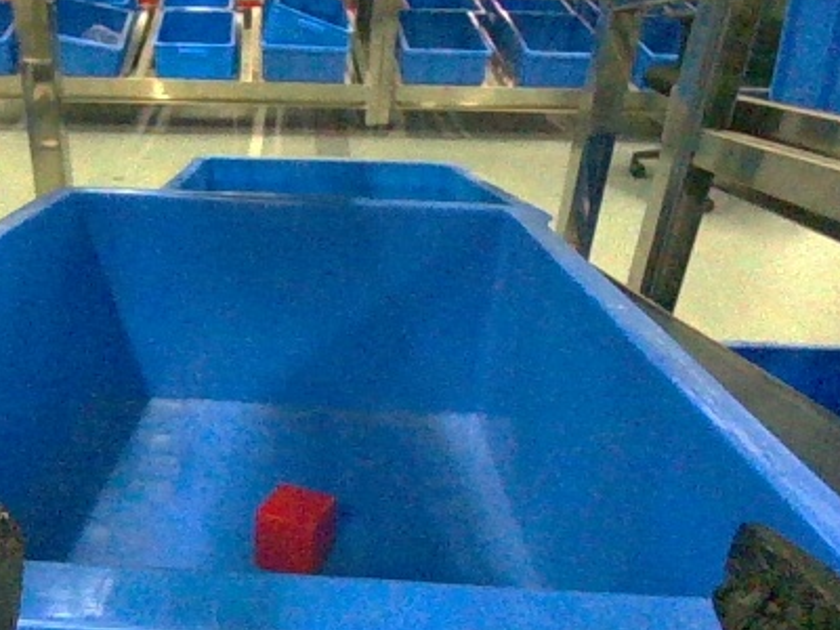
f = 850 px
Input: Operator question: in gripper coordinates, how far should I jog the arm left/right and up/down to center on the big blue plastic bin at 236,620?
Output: left: 2.3 cm; down: 7.0 cm
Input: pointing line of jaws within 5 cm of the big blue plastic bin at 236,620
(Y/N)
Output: N
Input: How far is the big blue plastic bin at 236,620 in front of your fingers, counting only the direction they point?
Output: 5.2 cm
